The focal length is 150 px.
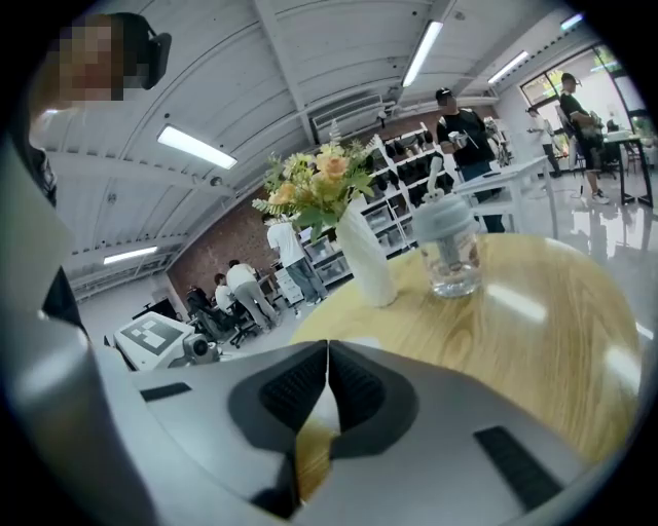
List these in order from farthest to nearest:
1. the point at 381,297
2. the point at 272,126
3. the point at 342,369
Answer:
the point at 272,126
the point at 381,297
the point at 342,369

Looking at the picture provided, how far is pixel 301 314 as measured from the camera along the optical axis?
244.1 cm

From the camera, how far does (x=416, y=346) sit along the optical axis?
0.594 feet

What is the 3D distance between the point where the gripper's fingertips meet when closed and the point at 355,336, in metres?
0.19

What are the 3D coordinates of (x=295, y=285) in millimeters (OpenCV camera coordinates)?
(-694, 396, 2893)

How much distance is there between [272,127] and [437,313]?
2.73m

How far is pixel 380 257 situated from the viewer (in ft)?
0.85

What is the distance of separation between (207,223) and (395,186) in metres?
4.15

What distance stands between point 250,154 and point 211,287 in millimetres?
3391

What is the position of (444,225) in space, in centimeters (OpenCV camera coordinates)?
(14.5, -5.0, 17.0)

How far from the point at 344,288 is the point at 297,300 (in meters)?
2.65

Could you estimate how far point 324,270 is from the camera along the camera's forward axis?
266.2 cm

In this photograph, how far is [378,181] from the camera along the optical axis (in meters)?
2.24

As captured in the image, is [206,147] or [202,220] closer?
[206,147]

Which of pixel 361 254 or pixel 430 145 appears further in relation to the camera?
pixel 430 145

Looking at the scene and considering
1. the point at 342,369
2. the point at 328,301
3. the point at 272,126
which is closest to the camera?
the point at 342,369

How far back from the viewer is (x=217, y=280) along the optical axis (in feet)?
7.58

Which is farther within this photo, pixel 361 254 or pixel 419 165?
pixel 419 165

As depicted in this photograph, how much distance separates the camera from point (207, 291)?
3.55 meters

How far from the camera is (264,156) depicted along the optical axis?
8.329 feet

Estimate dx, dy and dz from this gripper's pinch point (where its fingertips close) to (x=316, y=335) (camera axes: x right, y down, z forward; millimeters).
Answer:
(-28, 105, 218)

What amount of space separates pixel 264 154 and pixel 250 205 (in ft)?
3.73

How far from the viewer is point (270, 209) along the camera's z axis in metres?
0.24

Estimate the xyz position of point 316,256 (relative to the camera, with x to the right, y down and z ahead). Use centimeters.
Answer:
(-26.0, -13.4, 254.0)

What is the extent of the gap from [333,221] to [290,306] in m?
3.00

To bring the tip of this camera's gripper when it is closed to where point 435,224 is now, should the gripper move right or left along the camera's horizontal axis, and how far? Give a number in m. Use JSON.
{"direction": "right", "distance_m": 0.144}

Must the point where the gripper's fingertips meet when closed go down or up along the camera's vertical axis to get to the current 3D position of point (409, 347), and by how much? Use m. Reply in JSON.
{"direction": "down", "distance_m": 0.063}
